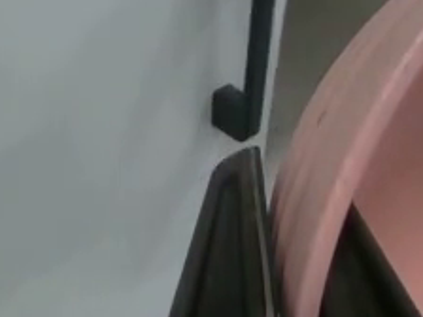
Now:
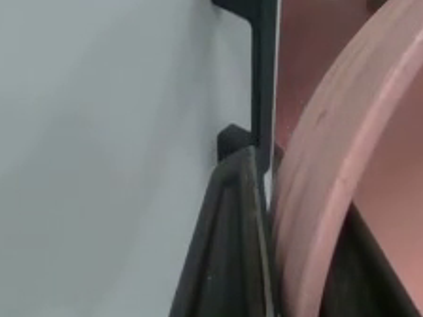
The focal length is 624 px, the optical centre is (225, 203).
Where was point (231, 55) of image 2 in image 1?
[235, 11]
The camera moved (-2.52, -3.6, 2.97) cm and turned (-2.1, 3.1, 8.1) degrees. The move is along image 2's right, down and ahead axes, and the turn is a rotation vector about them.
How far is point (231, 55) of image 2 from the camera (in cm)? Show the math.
In image 1: (235, 11)
Lens distortion: small
Corrected for the turn = (235, 11) rotated by (2.1, -3.1, -8.1) degrees = (172, -12)
Disparity in y = -12 - 55 = -67 px
Pixels from centre = -12 - 203 = -215 px
Depth = (focal length * move down - pixels from centre * move ahead) / disparity = (624 * (-3.6) - (-215) * 2.97) / (-67) = (-2246.4 - (-638.55)) / (-67) = -1607.85 / (-67) = 24.0 cm
